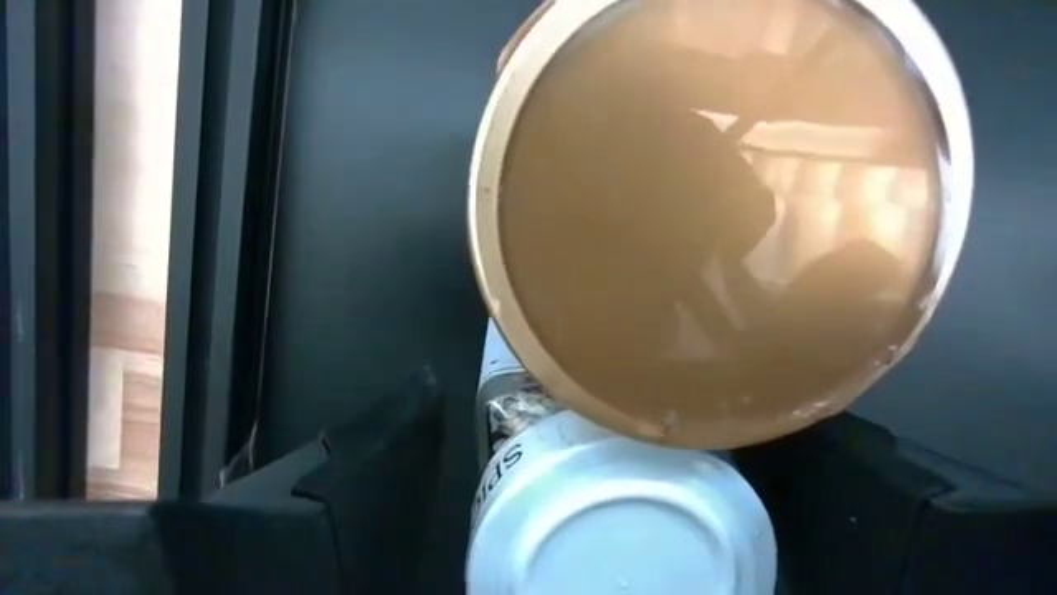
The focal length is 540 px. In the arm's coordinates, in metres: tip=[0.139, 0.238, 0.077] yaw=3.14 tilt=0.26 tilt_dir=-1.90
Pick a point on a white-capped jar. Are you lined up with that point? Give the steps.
White-capped jar: at (620, 521)
Where the gripper would land: (583, 396)
Error right in the picture ≈ -0.001 m
Error up in the picture ≈ -0.008 m
Picture right, in the arm's axes = (cos(yaw), sin(yaw)) = (cos(3.14), sin(3.14)) = (-1.000, 0.002)
Picture up, in the arm's axes = (-sin(yaw), cos(yaw)) = (-0.002, -1.000)
Move = error right · picture right + error up · picture up = -0.001 · (-1.000, 0.002) + (-0.008) · (-0.002, -1.000) = (0.001, 0.008) m
Goal = tip + move = (0.139, 0.238) + (0.001, 0.008) = (0.140, 0.246) m
Distance to move = √(0.001² + 0.008²) = 0.008 m
Lined up (within 0.02 m)? 0.008 < 0.02, so yes
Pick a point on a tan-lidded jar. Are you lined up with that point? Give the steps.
Tan-lidded jar: at (710, 215)
Where the gripper would land: (583, 396)
Error right in the picture ≈ 0.008 m
Error up in the picture ≈ 0.033 m
Picture right, in the arm's axes = (cos(yaw), sin(yaw)) = (cos(3.14), sin(3.14)) = (-1.000, 0.002)
Picture up, in the arm's axes = (-sin(yaw), cos(yaw)) = (-0.002, -1.000)
Move = error right · picture right + error up · picture up = 0.008 · (-1.000, 0.002) + 0.033 · (-0.002, -1.000) = (-0.008, -0.033) m
Goal = tip + move = (0.139, 0.238) + (-0.008, -0.033) = (0.131, 0.205) m
Distance to move = √((-0.008)² + (-0.033)²) = 0.034 m
Lined up (within 0.02 m)? 0.034 ≥ 0.02, so no
